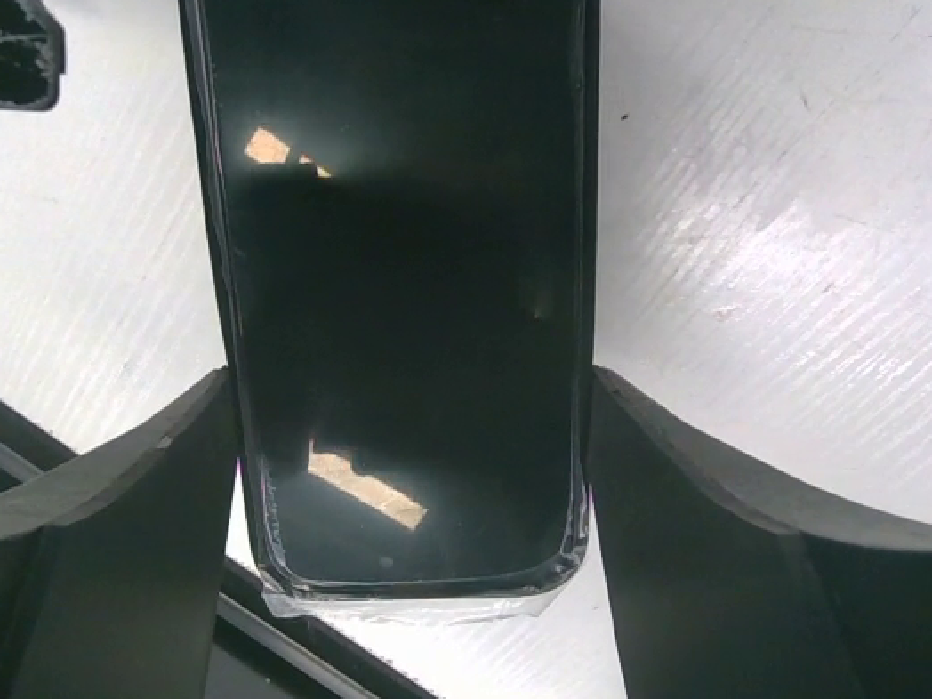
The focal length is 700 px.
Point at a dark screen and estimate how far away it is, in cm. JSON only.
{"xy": [395, 223], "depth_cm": 13.0}
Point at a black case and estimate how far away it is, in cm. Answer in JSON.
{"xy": [586, 134], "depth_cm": 12.7}
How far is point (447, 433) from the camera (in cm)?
14.2
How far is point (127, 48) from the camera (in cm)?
19.2
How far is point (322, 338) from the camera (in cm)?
13.6
